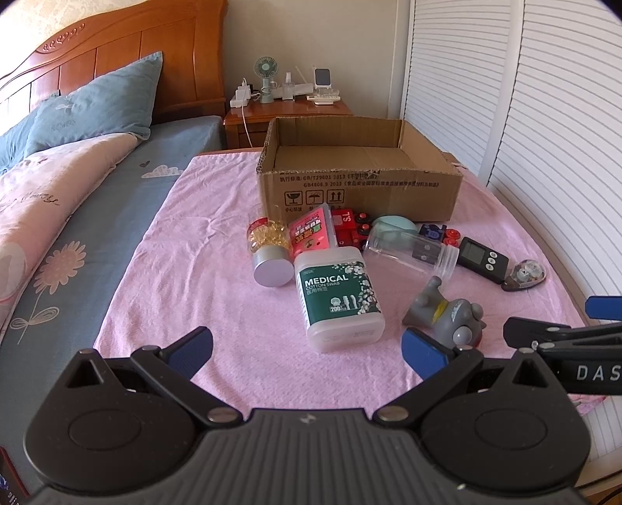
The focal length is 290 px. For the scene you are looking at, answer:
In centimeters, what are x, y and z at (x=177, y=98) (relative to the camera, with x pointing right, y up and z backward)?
(-55.1, 68.6, -99.6)

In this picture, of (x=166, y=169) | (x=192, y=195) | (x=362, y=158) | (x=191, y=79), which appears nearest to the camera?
(x=192, y=195)

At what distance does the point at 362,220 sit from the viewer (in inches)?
12.82

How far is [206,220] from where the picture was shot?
0.376 metres

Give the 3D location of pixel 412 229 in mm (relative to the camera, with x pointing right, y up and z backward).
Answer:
(124, 37, -327)

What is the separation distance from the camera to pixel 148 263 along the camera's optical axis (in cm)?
31.8

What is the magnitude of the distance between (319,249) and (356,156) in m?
0.277

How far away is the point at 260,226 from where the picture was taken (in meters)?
0.295

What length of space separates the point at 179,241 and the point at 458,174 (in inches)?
14.21

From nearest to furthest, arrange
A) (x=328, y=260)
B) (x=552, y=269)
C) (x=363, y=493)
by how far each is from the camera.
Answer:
(x=363, y=493) → (x=328, y=260) → (x=552, y=269)

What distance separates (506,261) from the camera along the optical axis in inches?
11.95

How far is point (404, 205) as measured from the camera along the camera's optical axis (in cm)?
34.5

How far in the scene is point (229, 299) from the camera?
28.0 centimetres

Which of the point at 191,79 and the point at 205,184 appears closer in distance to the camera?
the point at 205,184

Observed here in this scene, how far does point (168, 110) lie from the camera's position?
1.010 m

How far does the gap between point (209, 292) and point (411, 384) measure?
0.213 metres

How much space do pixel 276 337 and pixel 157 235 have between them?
230mm

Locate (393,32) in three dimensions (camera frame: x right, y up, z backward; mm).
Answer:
(407, 1087, -1017)

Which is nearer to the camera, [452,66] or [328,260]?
[328,260]

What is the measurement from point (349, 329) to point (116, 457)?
19.3 centimetres

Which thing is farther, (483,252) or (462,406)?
(483,252)

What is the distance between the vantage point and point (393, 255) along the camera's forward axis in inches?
10.78

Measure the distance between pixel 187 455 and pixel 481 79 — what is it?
0.992m
